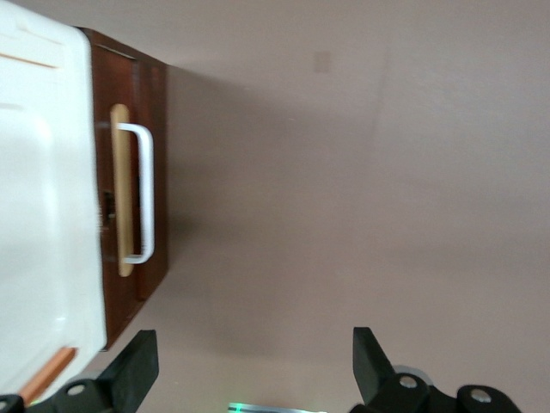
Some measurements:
Behind the surface at 47,132, at a greater camera distance, sits the surface at 139,201, by 16 centimetres.
From where the picture was taken, the surface at 360,141 is about 53 centimetres away.
Checking the surface at 171,157 against the surface at 58,398, the farther from the camera turns out to be the surface at 171,157.
Relative to the camera, the surface at 249,200 sits at a depth of 56 centimetres.
From where the picture was taken, the surface at 160,376 is about 67 centimetres away.
